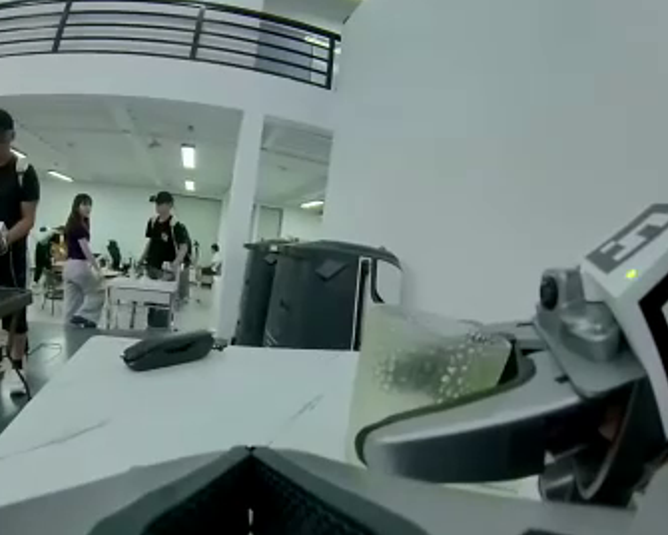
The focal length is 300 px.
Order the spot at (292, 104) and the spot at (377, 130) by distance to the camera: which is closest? The spot at (377, 130) is in front.
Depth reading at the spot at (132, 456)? Roughly 0.24 metres.
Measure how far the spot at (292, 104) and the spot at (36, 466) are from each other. They're about 3.27 metres apart.
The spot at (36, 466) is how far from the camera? Looks like 0.17 metres.
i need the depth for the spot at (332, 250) The camera is 1.51 metres from the spot at (332, 250).
